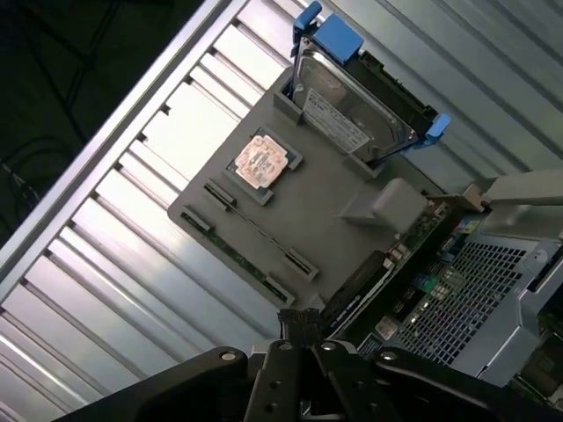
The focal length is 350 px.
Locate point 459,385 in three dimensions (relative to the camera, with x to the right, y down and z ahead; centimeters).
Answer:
(4.5, 4.3, 8.7)

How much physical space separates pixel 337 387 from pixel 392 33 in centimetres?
39.2

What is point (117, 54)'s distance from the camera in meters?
1.133

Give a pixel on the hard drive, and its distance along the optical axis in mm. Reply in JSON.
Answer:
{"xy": [352, 100], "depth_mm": 235}

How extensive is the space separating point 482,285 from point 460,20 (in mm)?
294

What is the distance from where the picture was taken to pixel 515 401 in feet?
0.263

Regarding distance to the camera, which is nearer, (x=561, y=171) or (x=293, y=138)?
(x=561, y=171)

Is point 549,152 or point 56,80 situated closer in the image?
point 549,152

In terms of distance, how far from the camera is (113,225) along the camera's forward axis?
14.55 inches

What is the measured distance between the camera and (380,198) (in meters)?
0.232

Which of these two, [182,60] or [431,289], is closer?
[431,289]

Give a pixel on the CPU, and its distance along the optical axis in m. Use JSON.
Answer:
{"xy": [262, 161], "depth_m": 0.350}

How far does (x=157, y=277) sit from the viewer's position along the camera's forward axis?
14.58 inches

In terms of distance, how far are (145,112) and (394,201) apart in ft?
0.919

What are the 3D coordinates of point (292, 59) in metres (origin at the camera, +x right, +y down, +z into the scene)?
(0.013, -0.167, 0.370)

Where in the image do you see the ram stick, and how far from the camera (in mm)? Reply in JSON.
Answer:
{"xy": [255, 226], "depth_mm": 350}

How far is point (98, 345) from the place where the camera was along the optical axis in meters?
0.371

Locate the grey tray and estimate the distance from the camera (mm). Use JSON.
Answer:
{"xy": [334, 198], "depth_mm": 364}

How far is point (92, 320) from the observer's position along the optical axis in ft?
1.214

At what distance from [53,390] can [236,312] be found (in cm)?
21.7

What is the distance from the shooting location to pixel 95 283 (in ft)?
1.214
